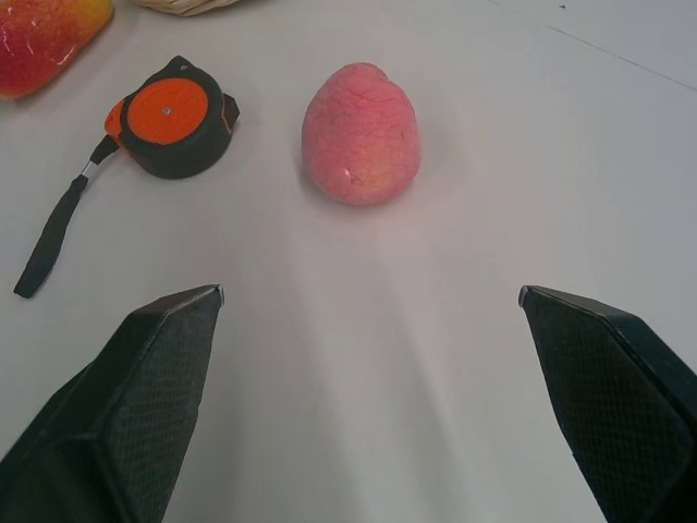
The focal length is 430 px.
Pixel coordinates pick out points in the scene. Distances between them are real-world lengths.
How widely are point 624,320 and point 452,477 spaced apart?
121 mm

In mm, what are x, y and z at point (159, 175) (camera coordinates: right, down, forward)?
(-101, -46, 240)

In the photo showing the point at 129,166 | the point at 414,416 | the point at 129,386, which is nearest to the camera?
the point at 129,386

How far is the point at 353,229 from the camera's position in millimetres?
224

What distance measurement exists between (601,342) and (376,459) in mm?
125

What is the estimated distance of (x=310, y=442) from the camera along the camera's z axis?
0.583 ft

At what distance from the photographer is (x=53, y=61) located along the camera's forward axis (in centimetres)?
27.4

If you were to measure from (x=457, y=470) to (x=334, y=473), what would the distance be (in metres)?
0.049

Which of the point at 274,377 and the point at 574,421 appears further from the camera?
the point at 274,377

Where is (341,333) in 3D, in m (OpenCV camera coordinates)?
(0.000, 0.035, 0.199)

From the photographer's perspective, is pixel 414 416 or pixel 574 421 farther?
pixel 414 416

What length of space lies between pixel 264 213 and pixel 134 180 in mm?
82

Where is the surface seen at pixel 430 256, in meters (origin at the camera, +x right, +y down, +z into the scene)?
(0.044, -0.001, 0.213)

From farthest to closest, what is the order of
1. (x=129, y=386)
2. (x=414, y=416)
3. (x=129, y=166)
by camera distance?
1. (x=129, y=166)
2. (x=414, y=416)
3. (x=129, y=386)

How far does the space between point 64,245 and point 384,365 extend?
0.184m

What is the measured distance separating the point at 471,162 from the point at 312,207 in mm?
90

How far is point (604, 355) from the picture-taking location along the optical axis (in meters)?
0.071

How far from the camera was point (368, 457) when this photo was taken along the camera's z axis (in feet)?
0.571

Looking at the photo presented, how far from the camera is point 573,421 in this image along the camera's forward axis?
79 millimetres

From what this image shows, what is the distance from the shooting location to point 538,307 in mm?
95

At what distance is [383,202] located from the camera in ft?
0.750

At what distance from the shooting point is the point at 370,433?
17.8 cm

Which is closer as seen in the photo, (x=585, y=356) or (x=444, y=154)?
(x=585, y=356)
